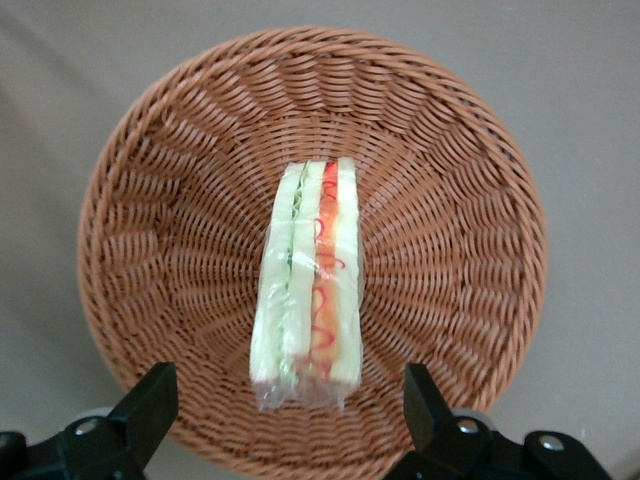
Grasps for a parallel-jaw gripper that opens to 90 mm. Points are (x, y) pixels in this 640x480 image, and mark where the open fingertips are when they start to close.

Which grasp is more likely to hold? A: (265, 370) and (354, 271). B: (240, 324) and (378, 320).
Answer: B

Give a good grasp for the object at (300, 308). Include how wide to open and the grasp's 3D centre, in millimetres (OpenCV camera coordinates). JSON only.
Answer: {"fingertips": [[243, 301], [376, 308]], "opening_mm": 67, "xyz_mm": [-7, 30, 195]}

